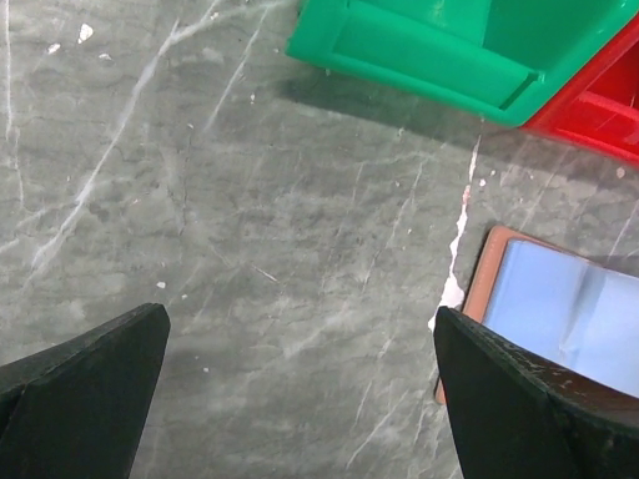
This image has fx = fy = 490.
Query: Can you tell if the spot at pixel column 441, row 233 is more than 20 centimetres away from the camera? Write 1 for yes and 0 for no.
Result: 1
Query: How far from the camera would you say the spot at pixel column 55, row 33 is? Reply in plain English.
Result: The depth is 18.2 centimetres.
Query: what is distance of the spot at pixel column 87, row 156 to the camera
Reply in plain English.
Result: Roughly 19.1 centimetres from the viewpoint.
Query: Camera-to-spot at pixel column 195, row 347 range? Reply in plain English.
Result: The camera is 21.7 centimetres from the spot at pixel column 195, row 347.
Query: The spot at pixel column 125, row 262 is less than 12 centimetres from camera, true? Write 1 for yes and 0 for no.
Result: 0
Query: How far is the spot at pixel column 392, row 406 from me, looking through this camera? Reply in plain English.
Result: 26.3 centimetres.
